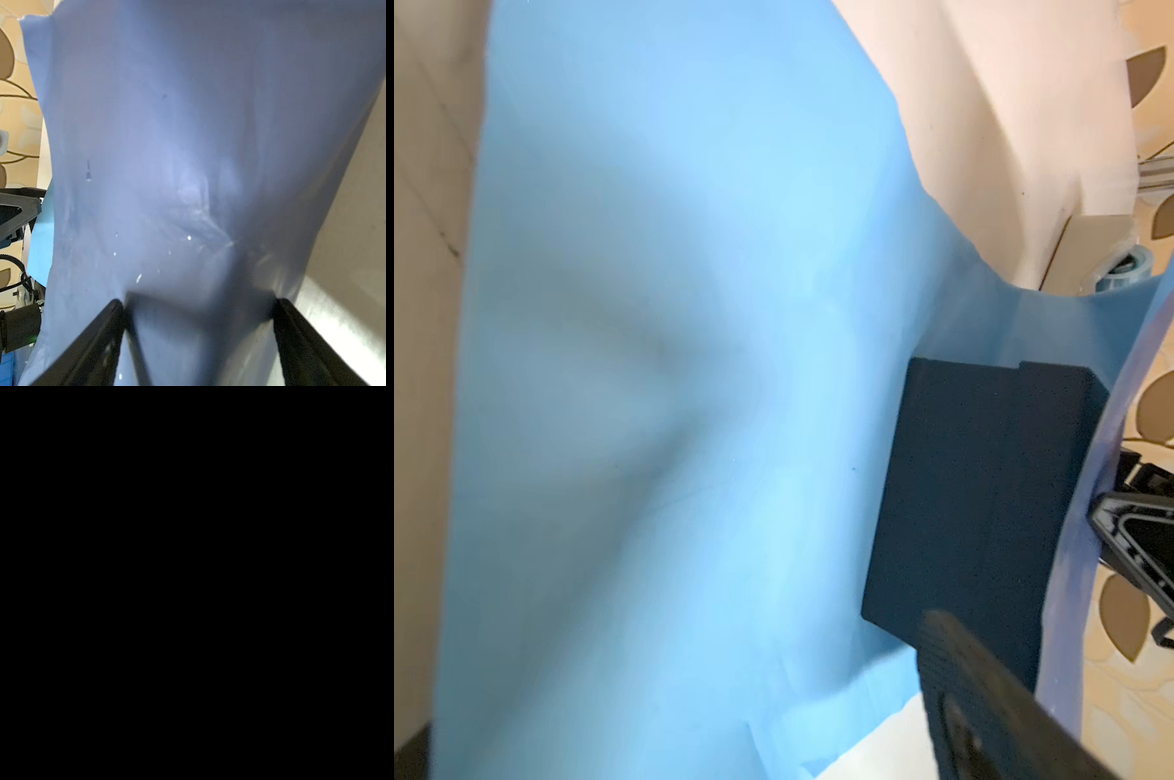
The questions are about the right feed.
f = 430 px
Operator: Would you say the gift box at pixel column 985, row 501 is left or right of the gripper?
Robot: right
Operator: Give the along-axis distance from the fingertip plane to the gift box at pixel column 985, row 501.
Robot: approx. 3.1 in
